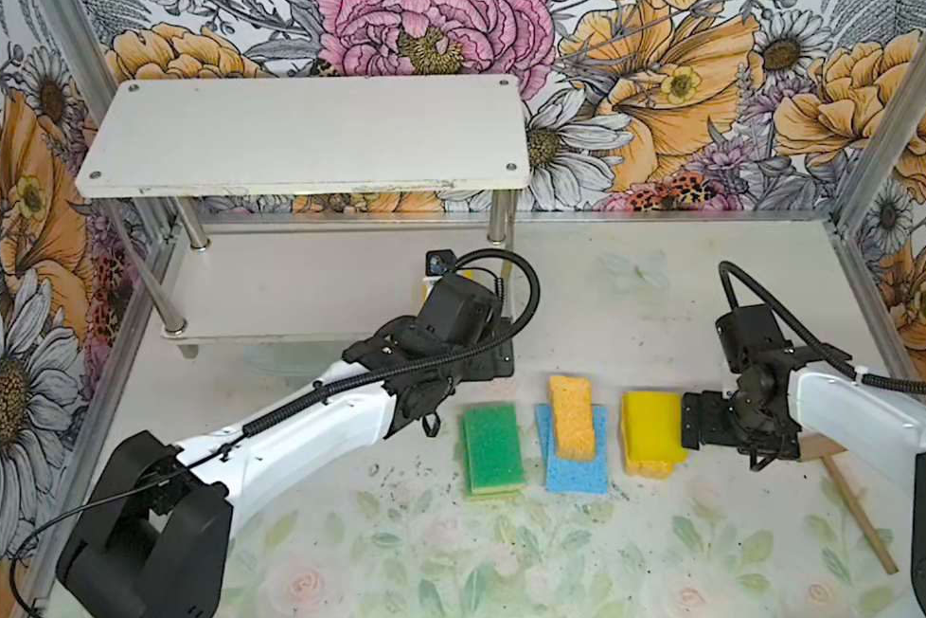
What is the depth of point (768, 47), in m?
1.051
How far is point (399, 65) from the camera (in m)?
1.066
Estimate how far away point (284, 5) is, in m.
0.989
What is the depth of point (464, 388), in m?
1.035
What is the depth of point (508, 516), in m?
0.905
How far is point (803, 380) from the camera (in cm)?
65.0
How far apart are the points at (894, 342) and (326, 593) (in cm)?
93.2
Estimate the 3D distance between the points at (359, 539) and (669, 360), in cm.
50.9
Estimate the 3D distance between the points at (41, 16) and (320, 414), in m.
0.755
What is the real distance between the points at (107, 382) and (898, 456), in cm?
103.1
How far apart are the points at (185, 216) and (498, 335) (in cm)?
53.7
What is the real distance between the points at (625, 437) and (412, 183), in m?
0.433
